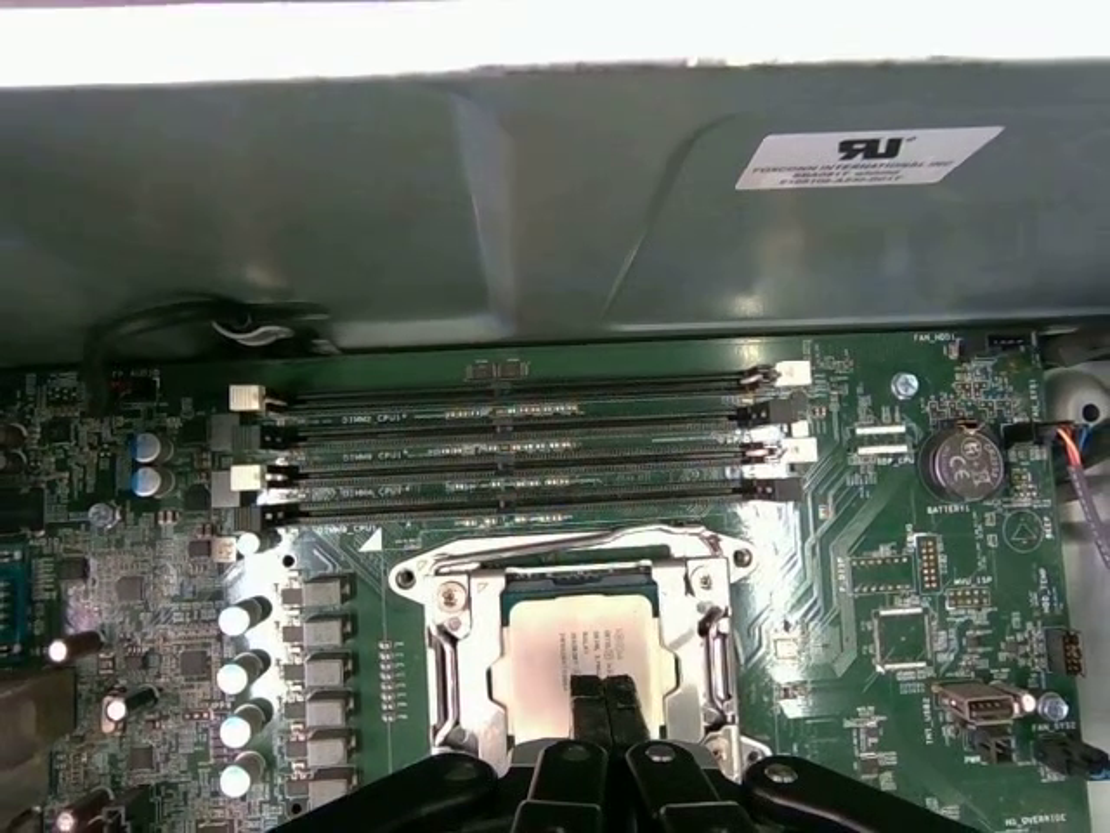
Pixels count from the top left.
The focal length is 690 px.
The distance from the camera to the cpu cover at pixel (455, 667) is 18.3cm.
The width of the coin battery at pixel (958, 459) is 2.3cm.
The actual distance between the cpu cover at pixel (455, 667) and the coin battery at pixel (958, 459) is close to 15.2cm.
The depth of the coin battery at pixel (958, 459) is 19.3cm.
